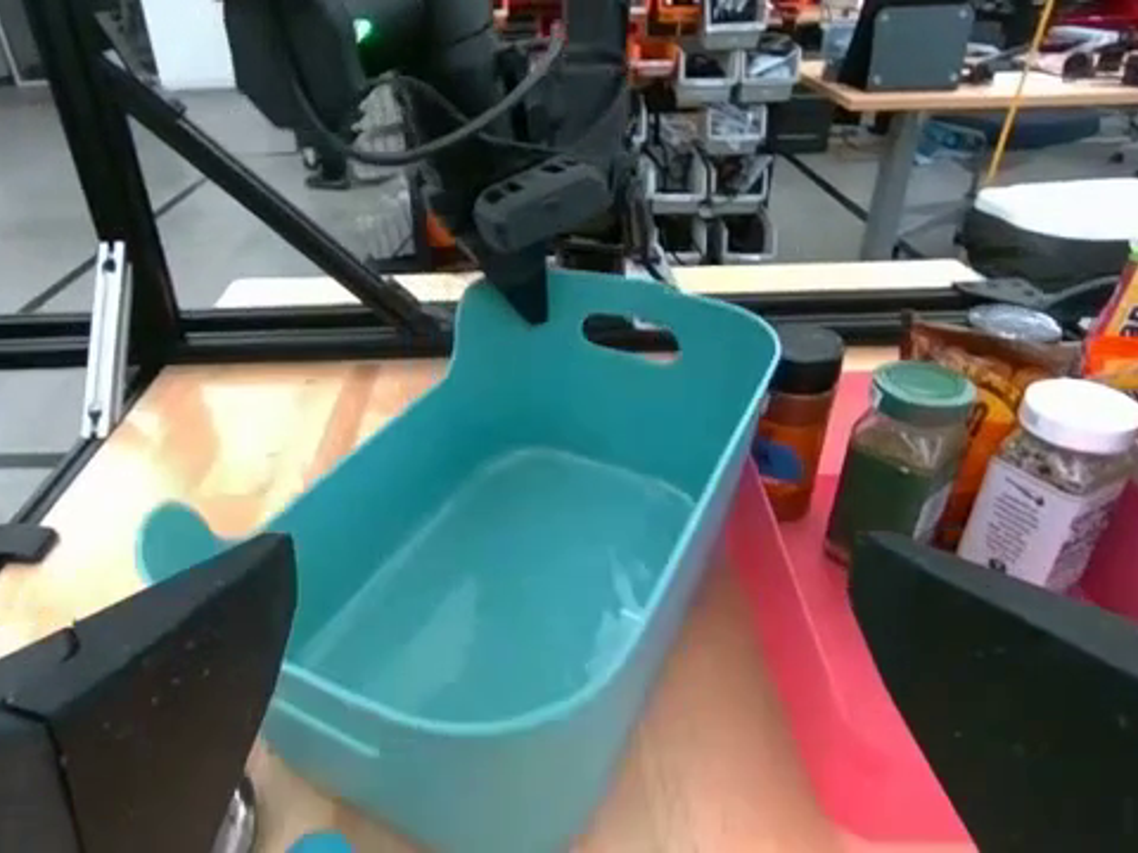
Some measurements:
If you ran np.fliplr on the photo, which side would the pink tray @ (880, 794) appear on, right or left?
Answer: left
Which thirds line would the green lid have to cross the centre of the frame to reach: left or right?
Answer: left
